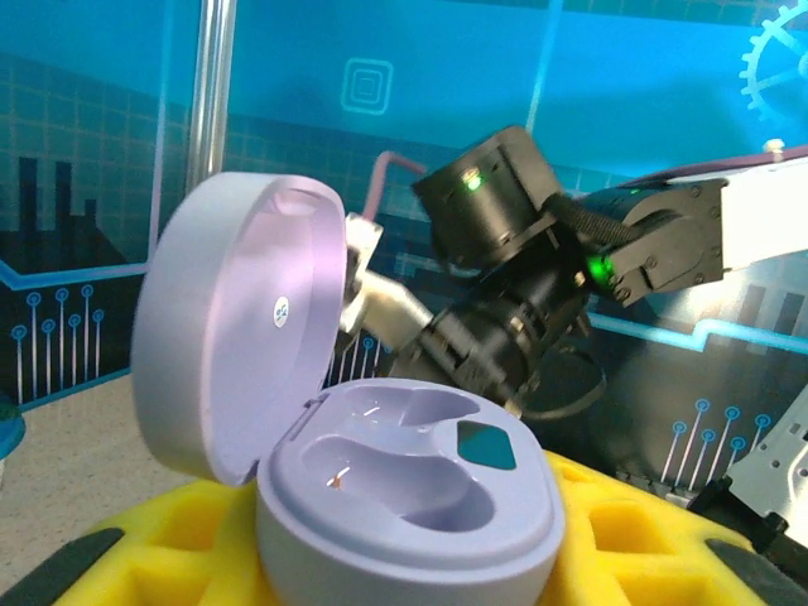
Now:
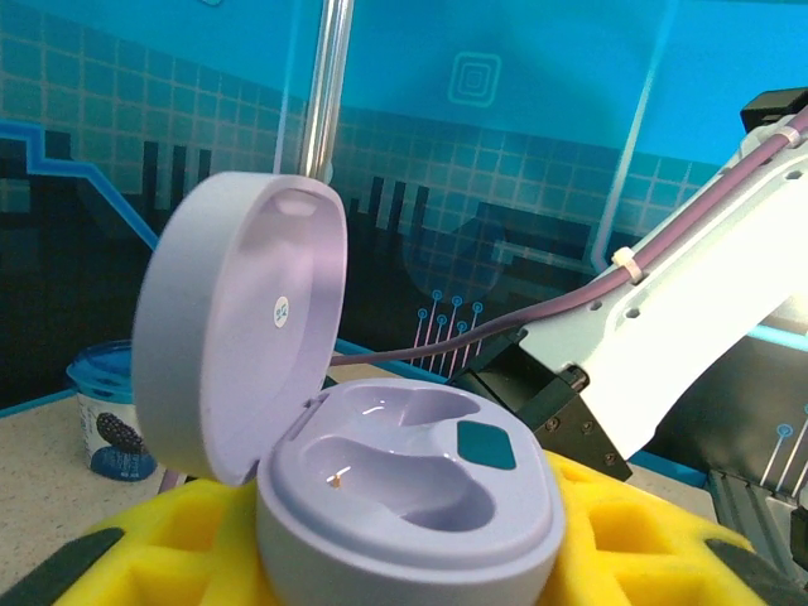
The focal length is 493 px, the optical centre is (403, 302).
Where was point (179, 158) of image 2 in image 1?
[28, 172]
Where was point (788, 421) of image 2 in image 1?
[682, 418]
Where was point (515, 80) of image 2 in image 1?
[408, 87]
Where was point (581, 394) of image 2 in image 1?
hidden
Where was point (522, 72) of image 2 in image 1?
[414, 79]
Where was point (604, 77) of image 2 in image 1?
[494, 85]
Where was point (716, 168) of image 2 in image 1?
[604, 176]
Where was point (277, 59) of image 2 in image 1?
[149, 62]
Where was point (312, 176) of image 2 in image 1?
hidden
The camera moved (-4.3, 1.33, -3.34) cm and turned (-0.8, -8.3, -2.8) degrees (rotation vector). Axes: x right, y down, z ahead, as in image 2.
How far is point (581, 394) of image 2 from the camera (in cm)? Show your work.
Match in image 1: hidden, so can't triangulate
Estimated depth ≈ 19.6 cm
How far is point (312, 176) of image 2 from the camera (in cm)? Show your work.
Match in image 1: hidden, so can't triangulate
Estimated depth ≈ 87.3 cm
